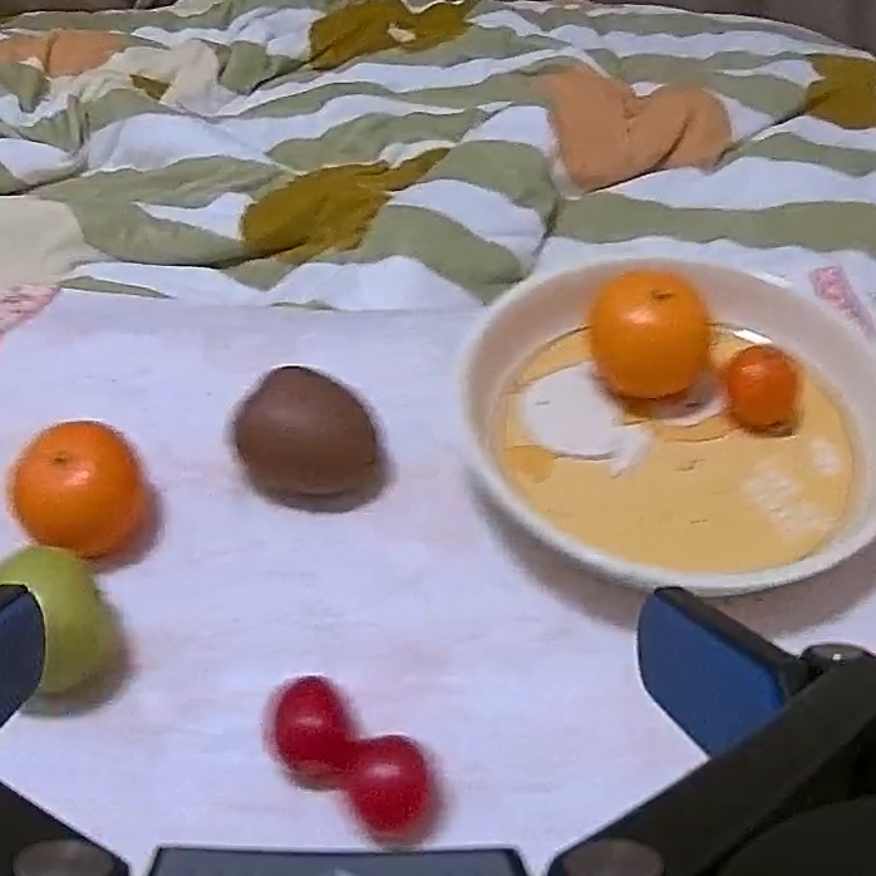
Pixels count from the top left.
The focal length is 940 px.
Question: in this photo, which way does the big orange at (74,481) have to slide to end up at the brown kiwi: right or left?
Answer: right

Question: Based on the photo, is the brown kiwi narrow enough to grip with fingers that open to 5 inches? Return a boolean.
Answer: true

